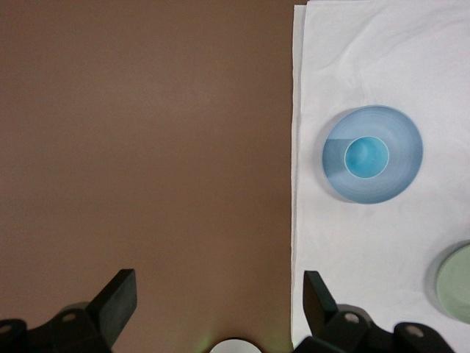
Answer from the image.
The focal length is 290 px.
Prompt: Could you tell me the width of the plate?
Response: approx. 0.195 m

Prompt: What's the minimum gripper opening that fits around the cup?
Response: approx. 0.087 m

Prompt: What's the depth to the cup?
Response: approx. 0.575 m

